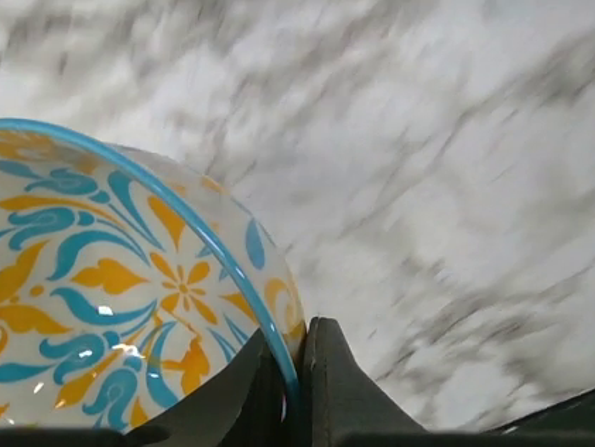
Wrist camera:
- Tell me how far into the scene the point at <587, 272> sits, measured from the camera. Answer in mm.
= 338
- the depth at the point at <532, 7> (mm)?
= 314
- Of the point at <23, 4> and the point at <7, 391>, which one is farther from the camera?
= point at <23, 4>
